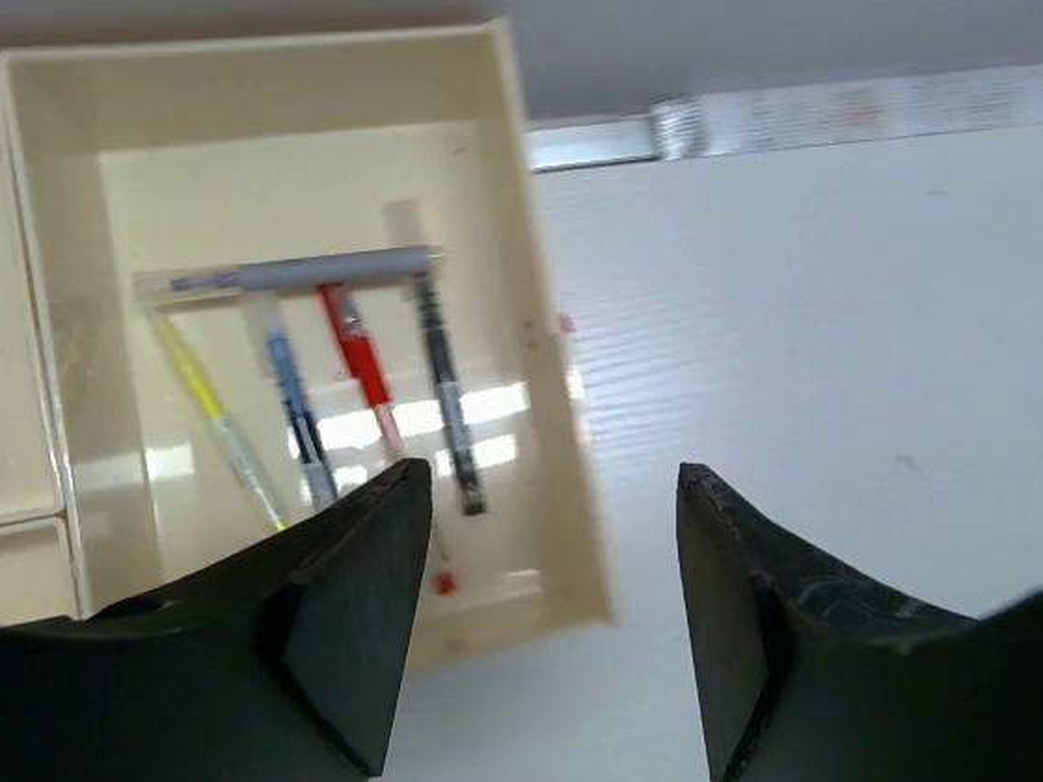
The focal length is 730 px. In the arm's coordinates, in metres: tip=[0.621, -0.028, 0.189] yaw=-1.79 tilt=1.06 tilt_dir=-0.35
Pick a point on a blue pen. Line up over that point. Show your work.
Blue pen: pixel (289, 375)
Spot straight below the gripper: (477, 495)
Gap right in the image ≈ -0.079 m
Gap up in the image ≈ 0.048 m
Image right, in the arm's axes = (cos(yaw), sin(yaw)) = (cos(-1.79), sin(-1.79)) = (-0.217, -0.976)
Image up, in the arm's axes = (-sin(yaw), cos(yaw)) = (0.976, -0.217)
Move = gap right × image right + gap up × image up = -0.079 × (-0.217, -0.976) + 0.048 × (0.976, -0.217) = (0.064, 0.067) m
Goal = tip + move = (0.621, -0.028) + (0.064, 0.067) = (0.685, 0.039) m
Length of the move = √(0.064² + 0.067²) = 0.093 m
Lined up before moving (within 0.02 m)? 0.093 ≥ 0.02, so no
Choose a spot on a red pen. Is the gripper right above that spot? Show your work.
Red pen: pixel (356, 347)
Spot straight below the gripper: (477, 495)
Gap right in the image ≈ -0.053 m
Gap up in the image ≈ 0.061 m
Image right, in the arm's axes = (cos(yaw), sin(yaw)) = (cos(-1.79), sin(-1.79)) = (-0.217, -0.976)
Image up, in the arm's axes = (-sin(yaw), cos(yaw)) = (0.976, -0.217)
Move = gap right × image right + gap up × image up = -0.053 × (-0.217, -0.976) + 0.061 × (0.976, -0.217) = (0.071, 0.038) m
Goal = tip + move = (0.621, -0.028) + (0.071, 0.038) = (0.692, 0.010) m
Length of the move = √(0.071² + 0.038²) = 0.081 m
Lined up (within 0.02 m)? 0.081 ≥ 0.02, so no
